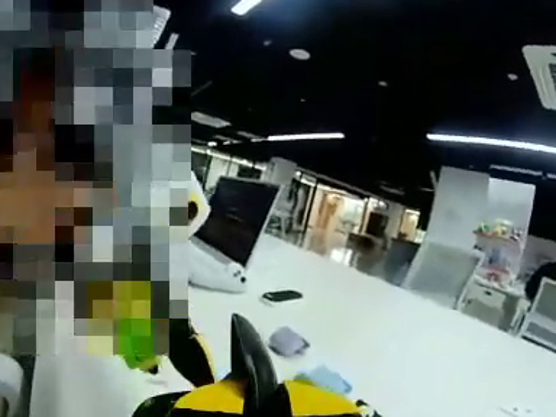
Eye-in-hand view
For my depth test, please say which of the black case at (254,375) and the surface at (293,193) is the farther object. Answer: surface at (293,193)
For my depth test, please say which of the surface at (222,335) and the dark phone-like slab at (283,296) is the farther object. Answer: dark phone-like slab at (283,296)
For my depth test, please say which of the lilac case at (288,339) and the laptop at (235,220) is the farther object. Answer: laptop
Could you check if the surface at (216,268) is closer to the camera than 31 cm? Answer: nope
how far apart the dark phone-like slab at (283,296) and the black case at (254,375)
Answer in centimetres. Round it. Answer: 60
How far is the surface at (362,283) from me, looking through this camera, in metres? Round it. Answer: 1.09
